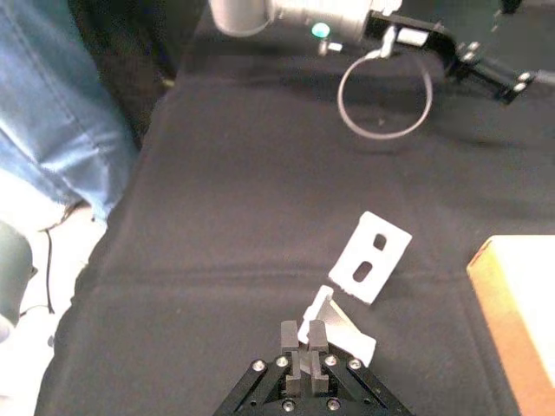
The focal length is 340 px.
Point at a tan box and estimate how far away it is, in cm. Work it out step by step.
Pixel: (512, 272)
Endpoints: (511, 236), (511, 386)
Apparent span = 386 − 236 = 150 px
Actual span ≈ 9.2 cm
Distance from the camera = focal length × actual span ÷ apparent span = 340 × 9.2 ÷ 150 = 20.9 cm
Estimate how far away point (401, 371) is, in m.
0.209
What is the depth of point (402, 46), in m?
0.275
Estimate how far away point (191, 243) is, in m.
0.271
